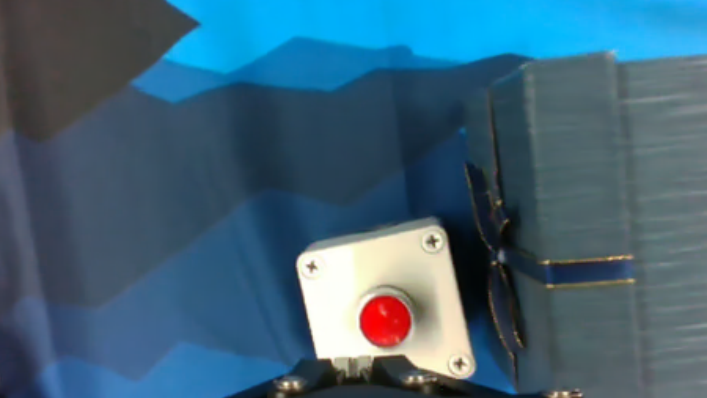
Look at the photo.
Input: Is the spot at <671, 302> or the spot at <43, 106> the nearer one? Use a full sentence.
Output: Between the spot at <43, 106> and the spot at <671, 302>, the nearer to the camera turns out to be the spot at <671, 302>.
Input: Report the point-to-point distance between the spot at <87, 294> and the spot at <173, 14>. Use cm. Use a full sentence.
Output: The distance of the spot at <87, 294> from the spot at <173, 14> is about 17.4 cm.
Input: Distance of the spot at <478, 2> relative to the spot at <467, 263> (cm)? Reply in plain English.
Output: Straight-line distance, the spot at <467, 263> to the spot at <478, 2>: 14.9 cm.
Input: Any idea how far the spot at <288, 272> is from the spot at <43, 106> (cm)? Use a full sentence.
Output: As the crow flies, the spot at <288, 272> to the spot at <43, 106> is 17.5 cm.
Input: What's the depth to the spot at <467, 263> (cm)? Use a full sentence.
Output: In camera coordinates, the spot at <467, 263> has a depth of 40.8 cm.
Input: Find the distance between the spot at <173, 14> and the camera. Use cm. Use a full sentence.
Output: The spot at <173, 14> has a depth from the camera of 41.3 cm.
